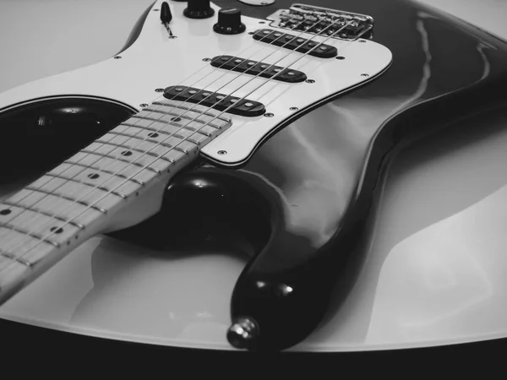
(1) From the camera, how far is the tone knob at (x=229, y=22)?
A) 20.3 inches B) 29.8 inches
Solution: B)
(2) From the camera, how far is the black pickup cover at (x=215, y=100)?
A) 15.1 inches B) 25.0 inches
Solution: B)
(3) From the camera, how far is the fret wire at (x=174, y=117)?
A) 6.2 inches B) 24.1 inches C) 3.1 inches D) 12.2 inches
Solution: B)
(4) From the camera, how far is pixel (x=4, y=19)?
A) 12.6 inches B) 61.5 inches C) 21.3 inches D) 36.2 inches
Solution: D)
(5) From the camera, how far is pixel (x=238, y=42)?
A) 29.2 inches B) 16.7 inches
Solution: A)
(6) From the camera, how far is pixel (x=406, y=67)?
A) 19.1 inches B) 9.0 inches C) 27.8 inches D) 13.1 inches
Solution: C)
